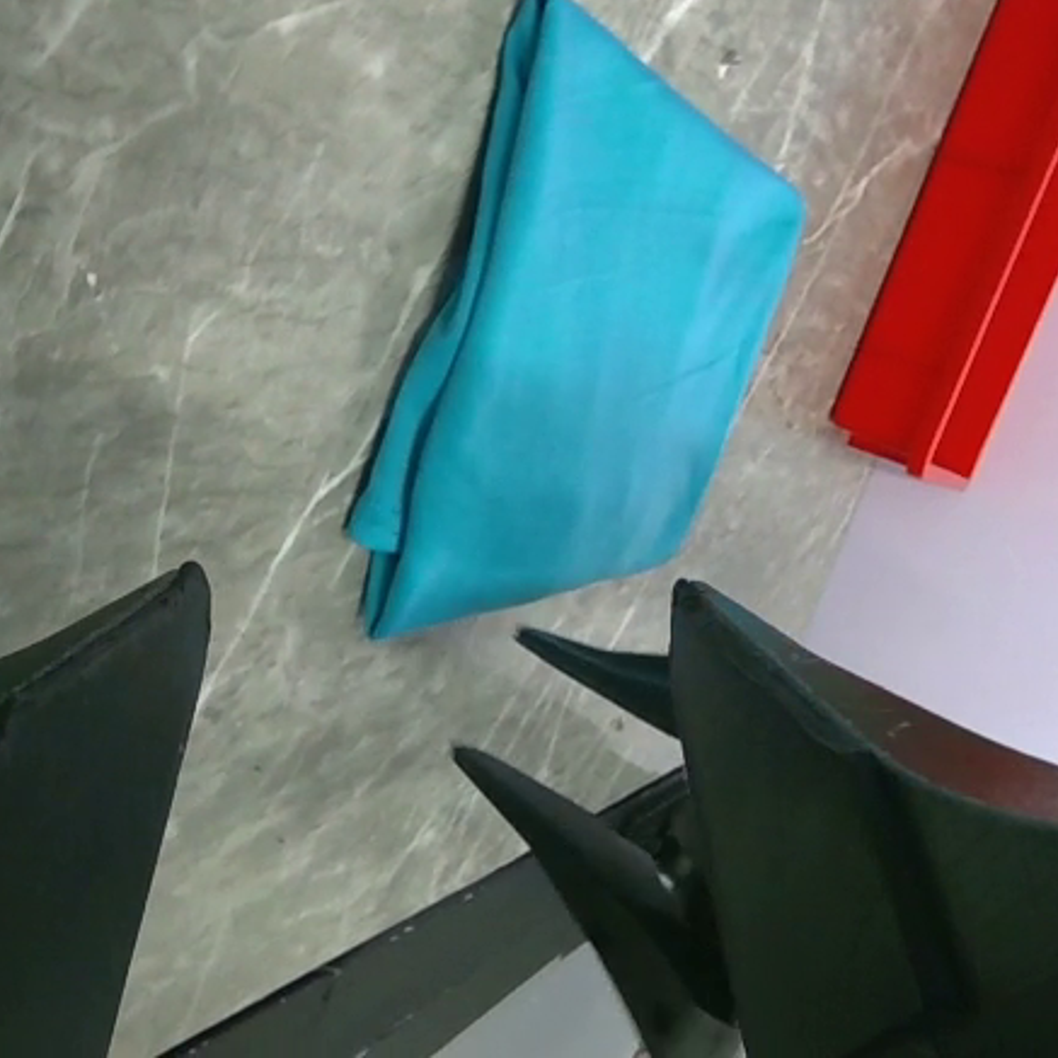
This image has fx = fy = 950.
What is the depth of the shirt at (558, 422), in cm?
34.2
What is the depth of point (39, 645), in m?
0.108
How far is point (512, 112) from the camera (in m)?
0.280
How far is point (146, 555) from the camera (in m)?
0.249
